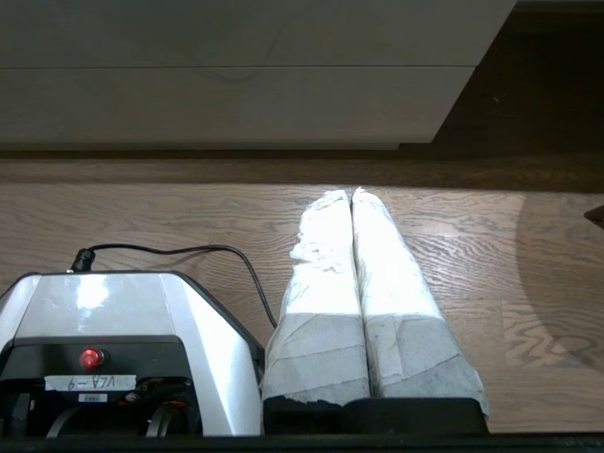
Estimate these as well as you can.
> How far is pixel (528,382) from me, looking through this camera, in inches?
approx. 29.2 in
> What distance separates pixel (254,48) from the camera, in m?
approx. 0.518 m
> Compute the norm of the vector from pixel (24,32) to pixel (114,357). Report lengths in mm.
approx. 427 mm
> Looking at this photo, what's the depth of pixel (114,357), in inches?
approx. 21.7 in
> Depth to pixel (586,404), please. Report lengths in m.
approx. 0.732 m
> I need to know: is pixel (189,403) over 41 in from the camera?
no
